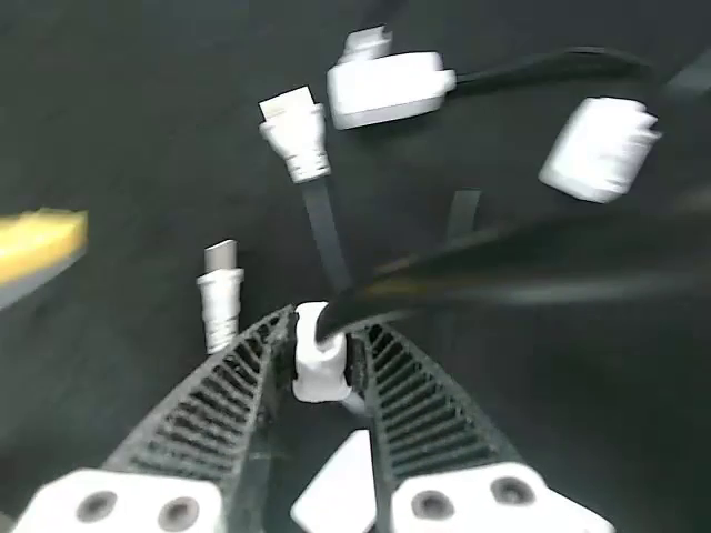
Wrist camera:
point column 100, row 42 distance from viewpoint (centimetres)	30.3
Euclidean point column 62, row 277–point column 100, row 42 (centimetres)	14.3
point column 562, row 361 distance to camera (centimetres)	25.6
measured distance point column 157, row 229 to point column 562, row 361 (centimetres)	22.4
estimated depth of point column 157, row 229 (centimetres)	27.5
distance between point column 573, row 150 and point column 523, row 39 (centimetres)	7.8
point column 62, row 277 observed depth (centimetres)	27.0
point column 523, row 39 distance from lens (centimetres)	29.9
